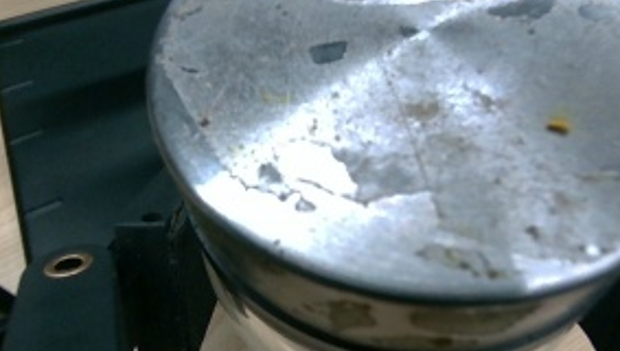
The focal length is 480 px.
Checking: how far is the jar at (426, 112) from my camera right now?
6.3 cm.

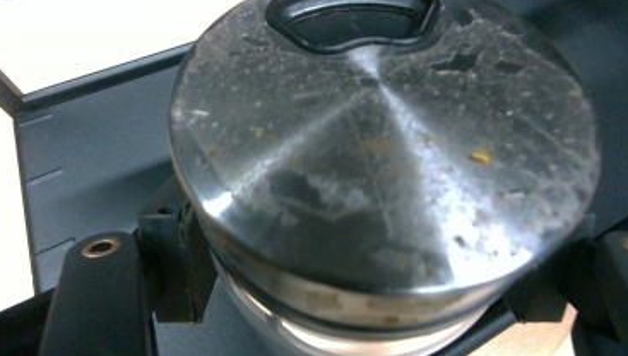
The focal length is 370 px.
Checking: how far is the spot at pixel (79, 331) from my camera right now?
5.7 cm.

